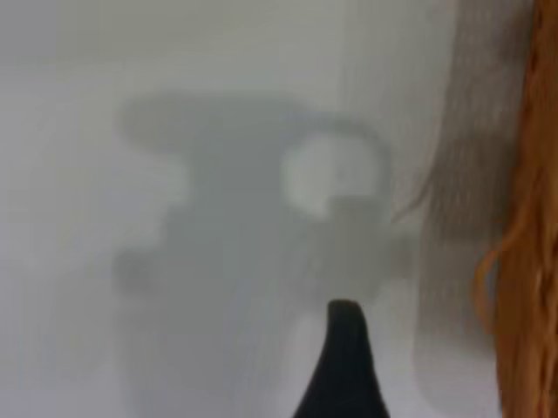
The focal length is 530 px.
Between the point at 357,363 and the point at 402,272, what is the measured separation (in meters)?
0.21

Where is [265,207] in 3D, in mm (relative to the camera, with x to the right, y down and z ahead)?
(-11, -4, 290)

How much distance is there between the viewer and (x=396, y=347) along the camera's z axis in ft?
0.99

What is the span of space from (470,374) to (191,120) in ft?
0.69

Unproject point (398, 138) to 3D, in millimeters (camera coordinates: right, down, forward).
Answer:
(63, -43, 296)

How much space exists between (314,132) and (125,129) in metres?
0.10

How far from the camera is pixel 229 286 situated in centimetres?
29.0

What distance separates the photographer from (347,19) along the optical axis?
0.29 m

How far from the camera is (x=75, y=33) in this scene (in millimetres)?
275

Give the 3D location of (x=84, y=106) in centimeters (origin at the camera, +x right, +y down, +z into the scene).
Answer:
(-10.3, -5.6, 27.7)

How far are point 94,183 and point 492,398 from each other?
0.25 metres

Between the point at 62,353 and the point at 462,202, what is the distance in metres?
0.23

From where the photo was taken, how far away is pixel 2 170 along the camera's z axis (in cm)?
27.4

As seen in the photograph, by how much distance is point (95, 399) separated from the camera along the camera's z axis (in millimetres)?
285

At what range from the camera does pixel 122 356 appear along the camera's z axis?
0.936 ft

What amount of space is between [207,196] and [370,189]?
0.292 ft

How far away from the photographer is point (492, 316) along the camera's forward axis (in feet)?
1.01

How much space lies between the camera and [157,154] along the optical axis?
0.926 feet
